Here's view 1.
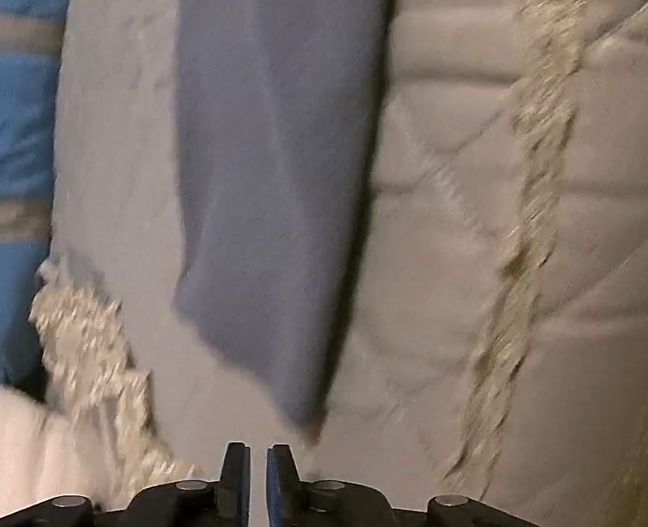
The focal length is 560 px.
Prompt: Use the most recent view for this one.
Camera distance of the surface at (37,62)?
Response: 495mm

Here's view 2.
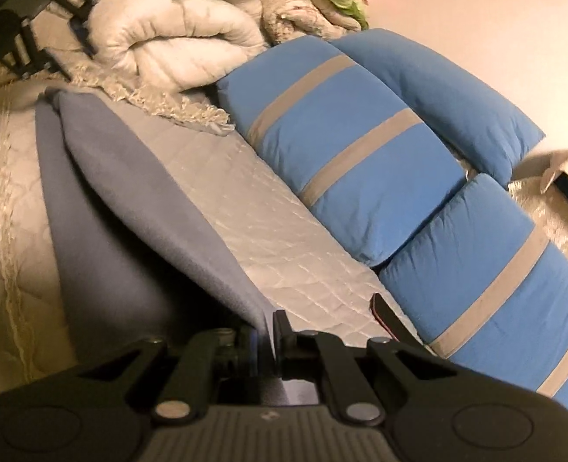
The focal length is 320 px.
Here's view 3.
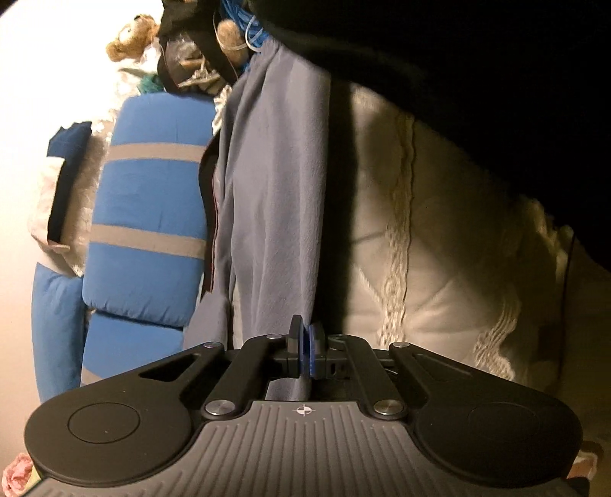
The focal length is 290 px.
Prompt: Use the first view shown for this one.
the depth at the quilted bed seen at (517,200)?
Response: 161mm

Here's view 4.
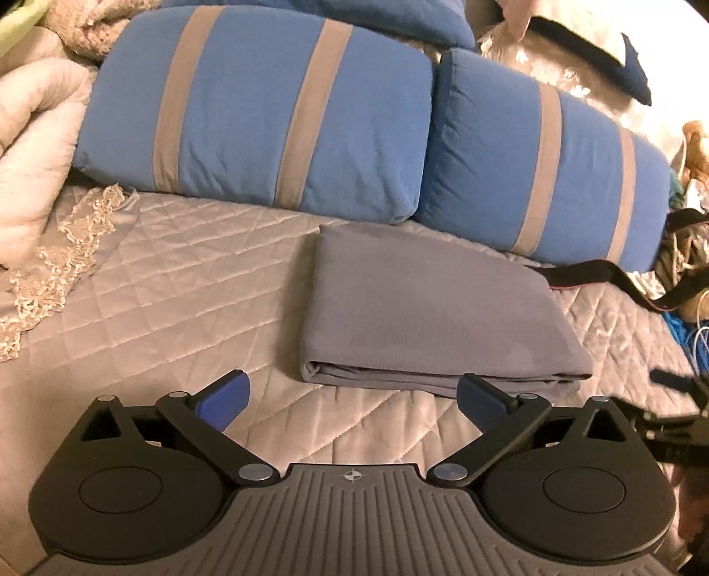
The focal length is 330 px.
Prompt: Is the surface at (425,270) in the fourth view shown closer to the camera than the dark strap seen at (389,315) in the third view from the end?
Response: Yes

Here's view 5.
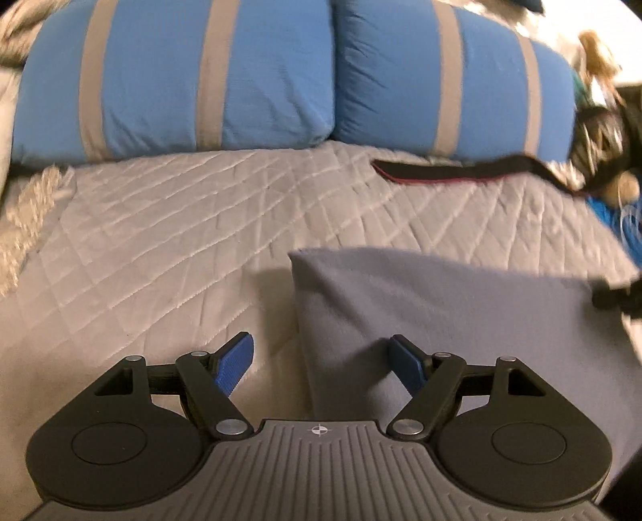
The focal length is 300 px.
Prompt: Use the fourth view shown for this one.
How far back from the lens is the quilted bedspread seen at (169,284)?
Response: 318mm

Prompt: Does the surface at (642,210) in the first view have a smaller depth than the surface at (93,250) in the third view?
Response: Yes

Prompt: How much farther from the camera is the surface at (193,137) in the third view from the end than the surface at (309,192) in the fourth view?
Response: 136mm

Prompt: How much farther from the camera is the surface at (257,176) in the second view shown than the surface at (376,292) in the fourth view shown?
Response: 323mm

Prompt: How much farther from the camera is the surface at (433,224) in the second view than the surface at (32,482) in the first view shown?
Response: 168mm

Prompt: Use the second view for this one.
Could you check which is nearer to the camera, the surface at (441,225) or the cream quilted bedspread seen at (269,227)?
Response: The cream quilted bedspread seen at (269,227)

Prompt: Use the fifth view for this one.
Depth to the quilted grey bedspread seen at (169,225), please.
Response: 293mm

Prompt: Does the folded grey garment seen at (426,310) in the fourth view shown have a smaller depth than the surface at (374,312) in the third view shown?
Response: No

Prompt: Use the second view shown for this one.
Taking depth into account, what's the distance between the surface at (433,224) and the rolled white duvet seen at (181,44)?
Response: 647mm

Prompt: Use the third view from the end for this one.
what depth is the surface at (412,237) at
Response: 150mm

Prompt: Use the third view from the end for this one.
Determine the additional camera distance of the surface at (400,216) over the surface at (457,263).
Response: 27mm

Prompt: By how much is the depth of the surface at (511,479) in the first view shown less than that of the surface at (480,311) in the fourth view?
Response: 139mm

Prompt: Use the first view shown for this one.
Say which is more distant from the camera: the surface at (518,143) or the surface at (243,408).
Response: The surface at (243,408)

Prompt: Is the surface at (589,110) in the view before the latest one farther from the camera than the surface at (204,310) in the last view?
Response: Yes

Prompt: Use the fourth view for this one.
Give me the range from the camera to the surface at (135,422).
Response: 75mm

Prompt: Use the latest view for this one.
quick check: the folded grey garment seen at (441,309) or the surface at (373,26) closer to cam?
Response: The folded grey garment seen at (441,309)

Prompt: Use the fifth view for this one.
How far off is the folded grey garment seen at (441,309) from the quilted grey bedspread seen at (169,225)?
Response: 276mm

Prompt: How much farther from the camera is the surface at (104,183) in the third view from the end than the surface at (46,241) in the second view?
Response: 378mm

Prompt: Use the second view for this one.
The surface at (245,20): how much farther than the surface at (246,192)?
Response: 118mm

